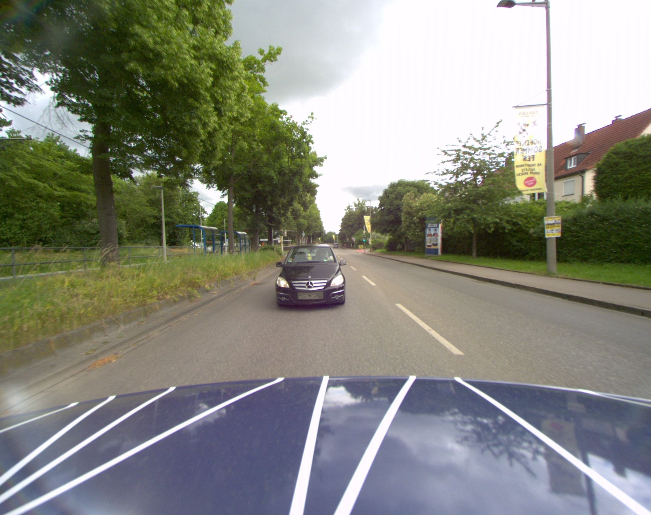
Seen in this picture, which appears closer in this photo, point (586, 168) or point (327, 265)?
point (327, 265)

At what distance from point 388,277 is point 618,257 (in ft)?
32.2

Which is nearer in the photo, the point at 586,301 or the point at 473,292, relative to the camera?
the point at 586,301

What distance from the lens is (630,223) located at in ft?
34.2

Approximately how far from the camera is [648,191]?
1089 cm

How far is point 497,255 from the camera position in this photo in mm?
19410

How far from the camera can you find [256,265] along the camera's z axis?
13773mm

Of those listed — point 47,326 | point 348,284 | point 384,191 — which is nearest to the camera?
point 47,326

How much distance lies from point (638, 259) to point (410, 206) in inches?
682

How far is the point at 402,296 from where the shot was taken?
8.12m

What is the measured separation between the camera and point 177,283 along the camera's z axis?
6.71 metres

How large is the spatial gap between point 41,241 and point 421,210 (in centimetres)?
3398

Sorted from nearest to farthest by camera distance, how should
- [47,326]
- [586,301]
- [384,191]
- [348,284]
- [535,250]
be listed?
1. [47,326]
2. [586,301]
3. [348,284]
4. [535,250]
5. [384,191]

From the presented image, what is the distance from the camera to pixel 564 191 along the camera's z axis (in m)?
21.3

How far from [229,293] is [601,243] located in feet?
53.5

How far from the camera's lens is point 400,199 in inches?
1276

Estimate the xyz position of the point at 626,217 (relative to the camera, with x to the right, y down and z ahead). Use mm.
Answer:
(12558, -1656, 10529)

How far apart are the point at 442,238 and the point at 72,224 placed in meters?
38.3

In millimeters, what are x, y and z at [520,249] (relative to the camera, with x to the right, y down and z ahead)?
(12414, -518, 16206)

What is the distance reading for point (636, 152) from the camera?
11063mm

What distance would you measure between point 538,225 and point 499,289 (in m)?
8.59

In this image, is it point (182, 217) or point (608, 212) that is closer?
point (608, 212)

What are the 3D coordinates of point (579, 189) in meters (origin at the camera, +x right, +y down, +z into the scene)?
(20.21, -5.41, 19.99)
